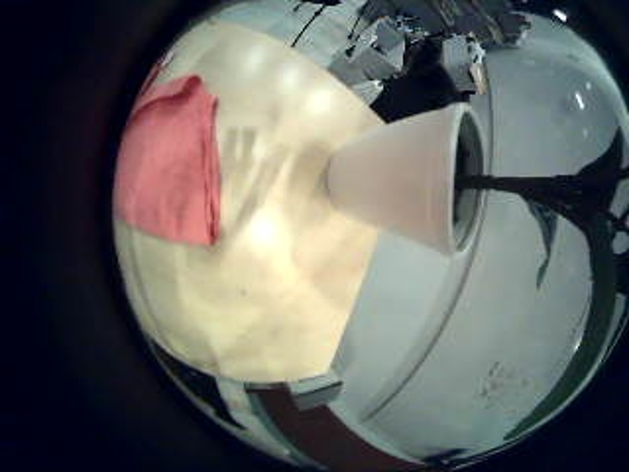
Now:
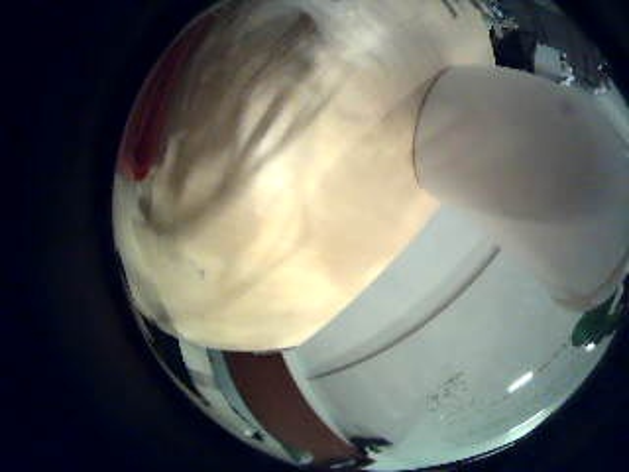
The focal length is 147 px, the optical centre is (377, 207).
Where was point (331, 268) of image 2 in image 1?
[317, 281]
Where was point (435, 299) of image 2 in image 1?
[443, 303]
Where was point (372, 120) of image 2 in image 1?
[305, 201]
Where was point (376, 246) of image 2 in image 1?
[342, 262]
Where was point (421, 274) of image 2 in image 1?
[422, 285]
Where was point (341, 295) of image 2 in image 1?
[336, 307]
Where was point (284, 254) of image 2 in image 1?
[286, 273]
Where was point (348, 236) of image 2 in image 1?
[318, 258]
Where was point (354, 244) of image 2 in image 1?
[325, 262]
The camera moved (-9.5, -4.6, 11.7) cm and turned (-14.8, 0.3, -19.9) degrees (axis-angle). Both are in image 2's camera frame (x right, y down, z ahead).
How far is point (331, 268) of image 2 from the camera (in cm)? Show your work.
In image 1: (317, 281)
Lens distortion: too large to triangulate
Depth by eye ≈ 16.4 cm
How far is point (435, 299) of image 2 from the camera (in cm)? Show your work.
In image 1: (443, 303)
Lens distortion: too large to triangulate
Depth by eye ≈ 55.7 cm
